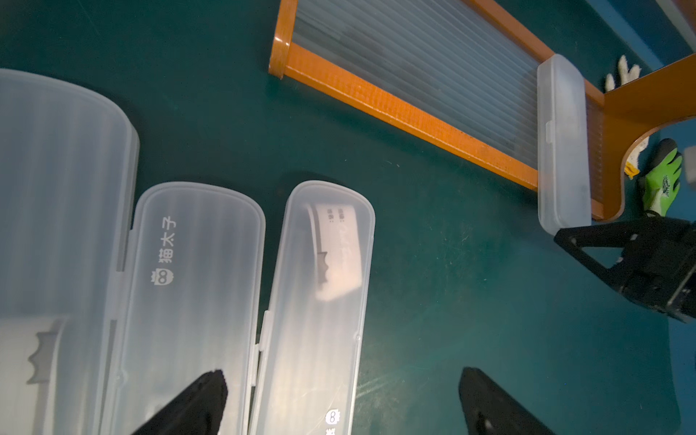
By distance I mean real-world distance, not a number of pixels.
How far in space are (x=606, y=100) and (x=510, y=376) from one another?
0.394 m

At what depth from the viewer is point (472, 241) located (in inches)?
10.40

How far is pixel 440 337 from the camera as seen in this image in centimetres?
23.7

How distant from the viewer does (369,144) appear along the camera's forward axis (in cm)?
22.1

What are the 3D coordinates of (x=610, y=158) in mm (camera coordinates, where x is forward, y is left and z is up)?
(345, -376, 95)

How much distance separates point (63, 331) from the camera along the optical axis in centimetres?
12.8

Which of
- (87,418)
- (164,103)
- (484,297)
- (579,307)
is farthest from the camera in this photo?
(579,307)

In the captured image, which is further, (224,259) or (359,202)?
(359,202)

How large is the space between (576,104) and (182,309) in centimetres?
46.2

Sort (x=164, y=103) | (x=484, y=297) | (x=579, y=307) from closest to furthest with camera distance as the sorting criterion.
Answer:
1. (x=164, y=103)
2. (x=484, y=297)
3. (x=579, y=307)

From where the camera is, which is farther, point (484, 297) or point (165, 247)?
point (484, 297)

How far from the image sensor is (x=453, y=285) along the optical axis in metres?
0.248

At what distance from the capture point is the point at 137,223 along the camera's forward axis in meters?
0.143

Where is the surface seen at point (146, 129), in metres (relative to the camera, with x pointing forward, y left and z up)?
(0.156, 0.127, 0.061)

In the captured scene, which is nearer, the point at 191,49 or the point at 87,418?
the point at 87,418

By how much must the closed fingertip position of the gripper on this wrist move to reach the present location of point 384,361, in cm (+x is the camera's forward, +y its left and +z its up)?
(11.5, -3.4, -5.6)

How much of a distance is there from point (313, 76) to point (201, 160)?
9.8 centimetres

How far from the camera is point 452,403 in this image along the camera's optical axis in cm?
23.8

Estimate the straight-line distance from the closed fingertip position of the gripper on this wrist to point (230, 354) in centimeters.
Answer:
9.9

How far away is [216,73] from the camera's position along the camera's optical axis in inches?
6.86

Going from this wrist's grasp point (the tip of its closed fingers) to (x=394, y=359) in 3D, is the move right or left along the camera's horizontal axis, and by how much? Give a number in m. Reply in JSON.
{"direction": "right", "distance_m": 0.043}

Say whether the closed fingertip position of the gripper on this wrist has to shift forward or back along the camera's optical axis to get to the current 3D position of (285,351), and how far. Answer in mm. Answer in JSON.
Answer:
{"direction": "forward", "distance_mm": 73}

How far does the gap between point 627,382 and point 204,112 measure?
0.660 m

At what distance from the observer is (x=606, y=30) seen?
0.421 metres

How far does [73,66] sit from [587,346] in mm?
597

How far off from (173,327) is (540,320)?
0.387 metres

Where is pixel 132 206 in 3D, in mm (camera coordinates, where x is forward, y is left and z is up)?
(148, 129, 14)
